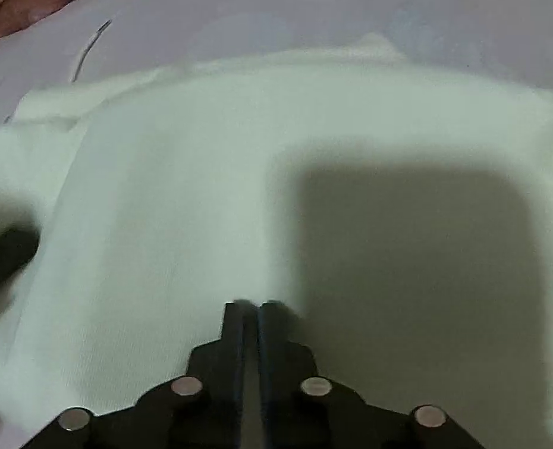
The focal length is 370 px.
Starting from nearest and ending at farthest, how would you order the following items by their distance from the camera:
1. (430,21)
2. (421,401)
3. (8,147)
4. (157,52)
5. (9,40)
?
(421,401), (8,147), (430,21), (157,52), (9,40)

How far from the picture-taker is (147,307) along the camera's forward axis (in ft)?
0.388

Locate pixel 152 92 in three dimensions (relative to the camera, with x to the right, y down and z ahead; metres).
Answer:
(-0.056, -0.061, 0.154)

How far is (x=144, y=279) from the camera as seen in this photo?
12.3 centimetres

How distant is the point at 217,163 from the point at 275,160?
23mm

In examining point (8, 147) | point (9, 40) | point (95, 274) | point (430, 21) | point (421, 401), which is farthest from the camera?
point (9, 40)

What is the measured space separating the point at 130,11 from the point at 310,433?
409 mm

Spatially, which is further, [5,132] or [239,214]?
[5,132]

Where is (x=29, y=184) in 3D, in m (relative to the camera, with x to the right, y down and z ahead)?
(-0.140, -0.023, 0.173)

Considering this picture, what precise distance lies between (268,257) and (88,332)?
69mm

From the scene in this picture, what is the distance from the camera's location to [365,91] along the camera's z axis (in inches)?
5.39

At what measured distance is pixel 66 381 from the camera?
101mm

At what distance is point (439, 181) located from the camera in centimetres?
12.3

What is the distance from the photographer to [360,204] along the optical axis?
4.93 inches

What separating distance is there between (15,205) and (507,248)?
9.60 inches

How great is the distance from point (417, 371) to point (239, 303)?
0.062 meters

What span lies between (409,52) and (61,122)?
219 mm

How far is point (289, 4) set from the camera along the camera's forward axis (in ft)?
0.854

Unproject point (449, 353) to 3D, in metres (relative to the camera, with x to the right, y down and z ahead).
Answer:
(0.057, 0.042, 0.104)

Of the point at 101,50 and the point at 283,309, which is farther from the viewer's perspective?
the point at 101,50

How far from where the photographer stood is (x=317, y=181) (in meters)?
0.131

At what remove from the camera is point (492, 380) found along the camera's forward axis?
9.8 cm

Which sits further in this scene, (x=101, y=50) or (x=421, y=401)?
(x=101, y=50)
